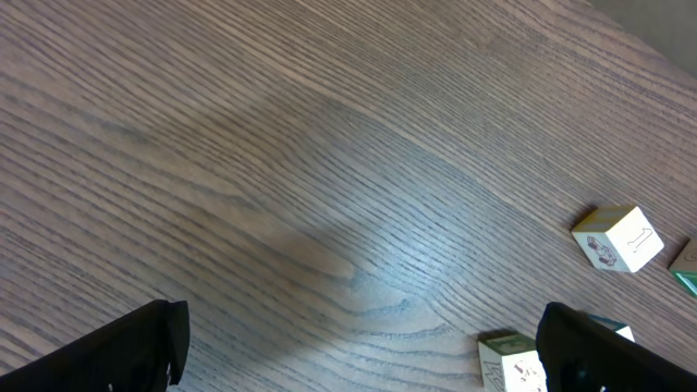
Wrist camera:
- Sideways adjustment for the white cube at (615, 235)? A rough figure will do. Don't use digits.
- Sixteen centimetres right
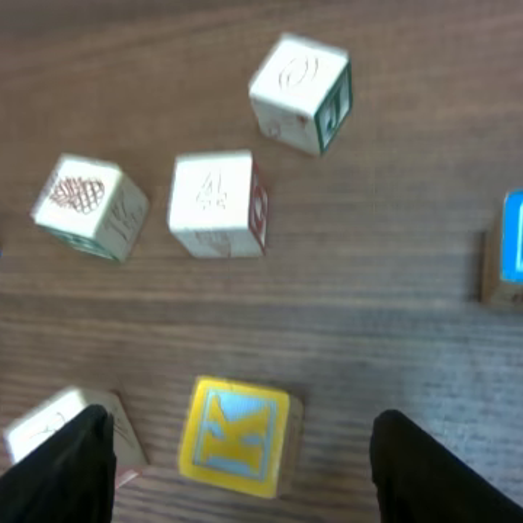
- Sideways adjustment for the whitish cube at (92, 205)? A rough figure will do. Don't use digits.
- Six centimetres left
